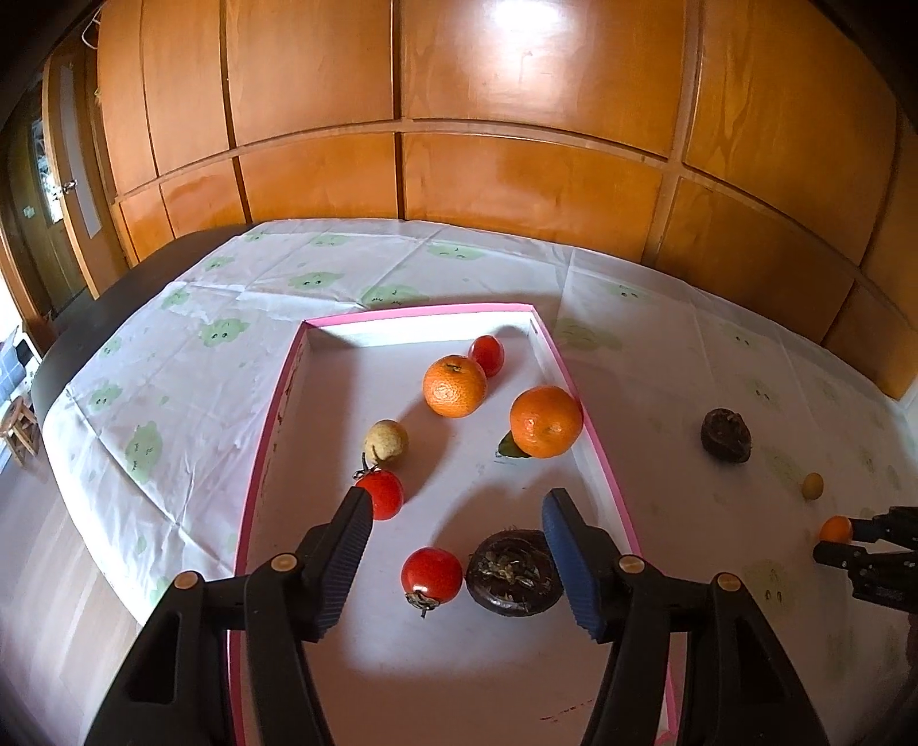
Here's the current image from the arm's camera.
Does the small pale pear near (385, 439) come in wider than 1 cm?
yes
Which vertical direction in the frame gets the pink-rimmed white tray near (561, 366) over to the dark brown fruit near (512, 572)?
down
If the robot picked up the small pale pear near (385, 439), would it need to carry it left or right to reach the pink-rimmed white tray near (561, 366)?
right
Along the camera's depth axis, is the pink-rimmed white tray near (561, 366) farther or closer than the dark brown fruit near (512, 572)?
farther
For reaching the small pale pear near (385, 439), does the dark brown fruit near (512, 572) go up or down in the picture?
up
